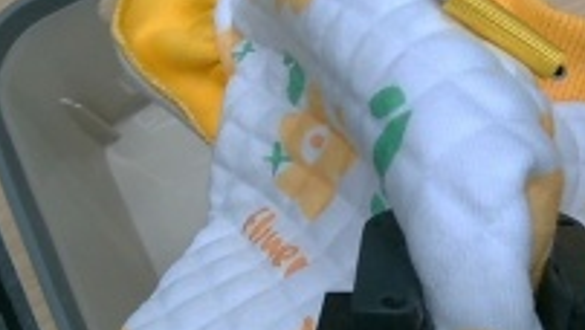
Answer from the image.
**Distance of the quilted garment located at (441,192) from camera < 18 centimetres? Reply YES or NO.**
YES

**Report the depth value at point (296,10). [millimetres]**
129 millimetres

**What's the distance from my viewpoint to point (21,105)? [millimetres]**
300 millimetres

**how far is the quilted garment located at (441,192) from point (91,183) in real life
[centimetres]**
26.5 centimetres

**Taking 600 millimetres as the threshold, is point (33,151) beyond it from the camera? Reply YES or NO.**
NO

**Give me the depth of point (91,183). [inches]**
12.7 inches

